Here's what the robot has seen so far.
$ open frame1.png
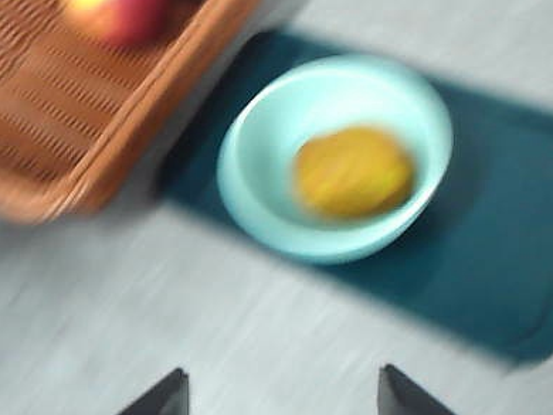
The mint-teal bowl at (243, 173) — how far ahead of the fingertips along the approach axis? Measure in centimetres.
About 24.9cm
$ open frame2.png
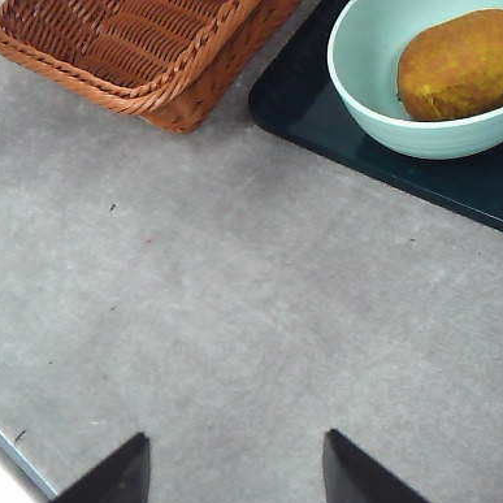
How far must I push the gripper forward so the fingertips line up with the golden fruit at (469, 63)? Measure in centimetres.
About 21.0cm
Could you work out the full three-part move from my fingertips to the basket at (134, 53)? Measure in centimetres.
7.5cm to the left / 9.2cm up / 37.9cm forward
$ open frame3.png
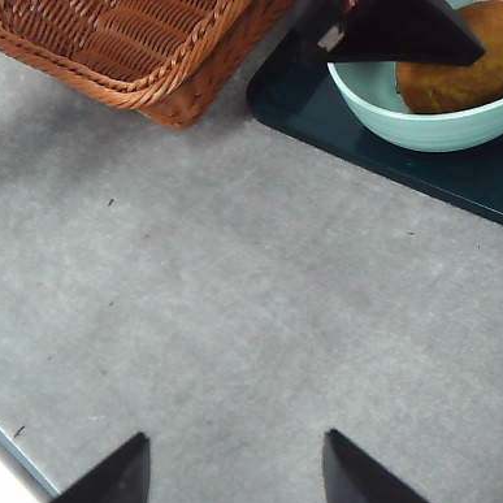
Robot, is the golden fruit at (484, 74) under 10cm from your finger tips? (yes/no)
No
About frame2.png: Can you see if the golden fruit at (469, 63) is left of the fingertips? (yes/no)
No
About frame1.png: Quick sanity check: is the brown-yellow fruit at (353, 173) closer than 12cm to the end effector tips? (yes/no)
No
